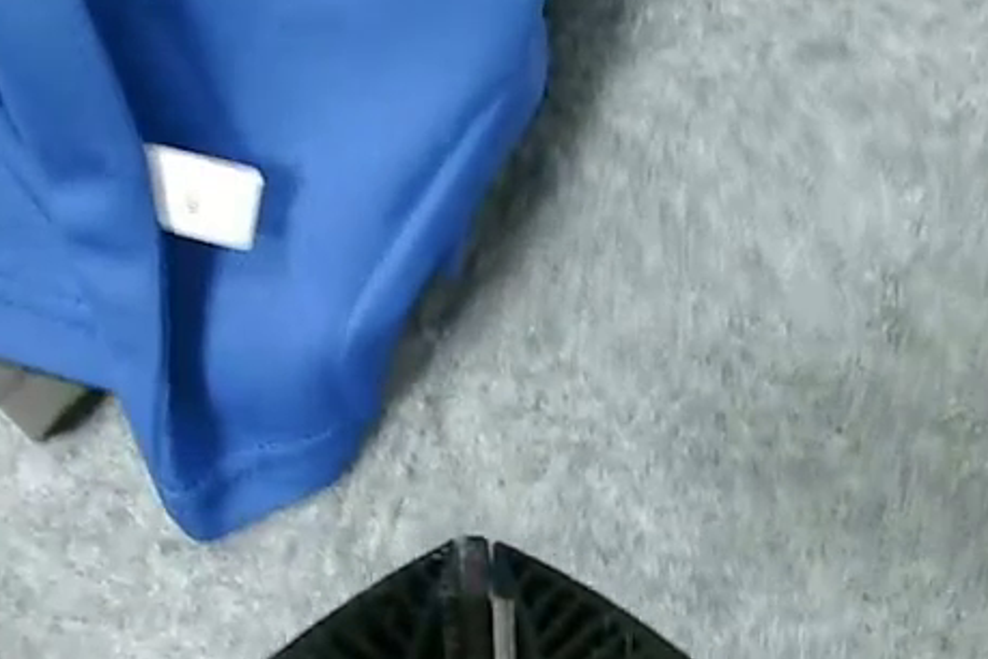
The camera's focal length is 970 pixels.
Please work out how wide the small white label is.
1.8 centimeters
